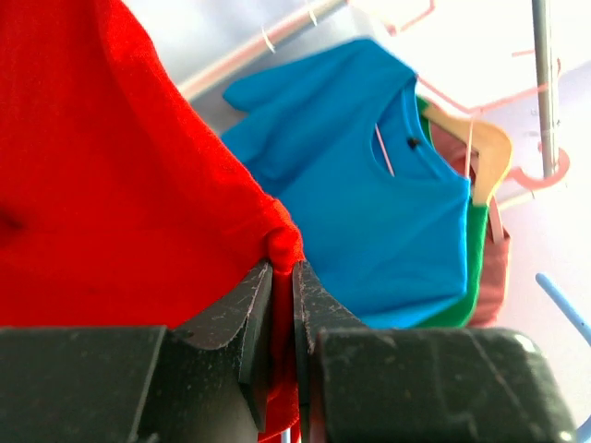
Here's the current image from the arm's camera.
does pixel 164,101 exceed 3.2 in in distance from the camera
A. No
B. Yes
B
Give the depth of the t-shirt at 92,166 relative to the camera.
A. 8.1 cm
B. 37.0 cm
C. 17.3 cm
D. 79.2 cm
C
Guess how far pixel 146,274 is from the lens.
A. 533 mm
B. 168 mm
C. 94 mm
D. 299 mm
B
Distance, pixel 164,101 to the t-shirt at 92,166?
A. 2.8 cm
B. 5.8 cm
B
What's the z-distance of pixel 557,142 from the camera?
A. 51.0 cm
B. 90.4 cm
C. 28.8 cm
A
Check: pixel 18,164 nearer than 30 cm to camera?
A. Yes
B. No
A
